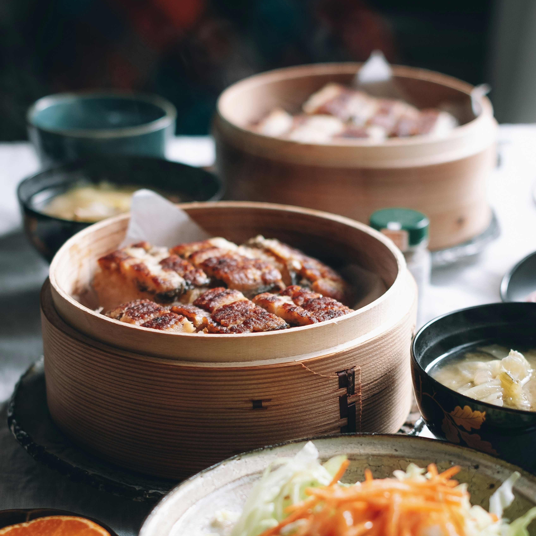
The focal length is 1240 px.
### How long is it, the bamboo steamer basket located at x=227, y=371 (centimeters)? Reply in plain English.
Looks like 17.8 centimeters.

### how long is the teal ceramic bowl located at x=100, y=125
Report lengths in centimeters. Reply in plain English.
Best guess, 11.0 centimeters.

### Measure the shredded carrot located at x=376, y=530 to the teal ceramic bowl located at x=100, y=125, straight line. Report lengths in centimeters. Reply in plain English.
~56.9 centimeters

